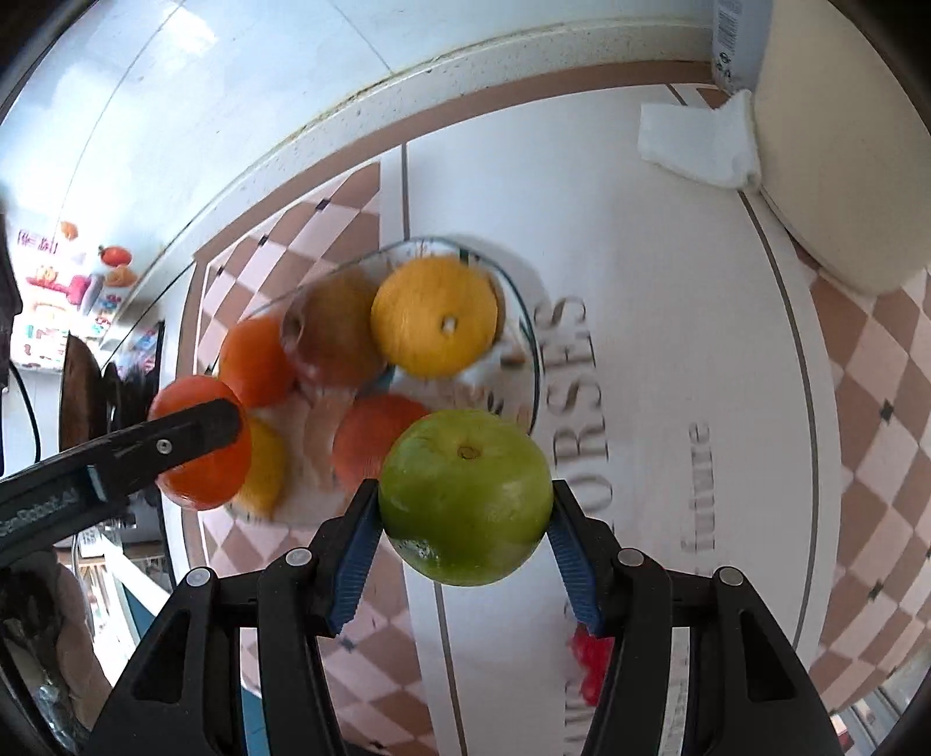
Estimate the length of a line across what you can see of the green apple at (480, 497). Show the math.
Real size ~ 4.8 cm
Edges: (379, 497), (552, 497)
Apparent size = 552 - 379 = 173 px
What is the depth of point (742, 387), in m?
0.144
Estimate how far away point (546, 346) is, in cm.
18.5
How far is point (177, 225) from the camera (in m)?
0.306
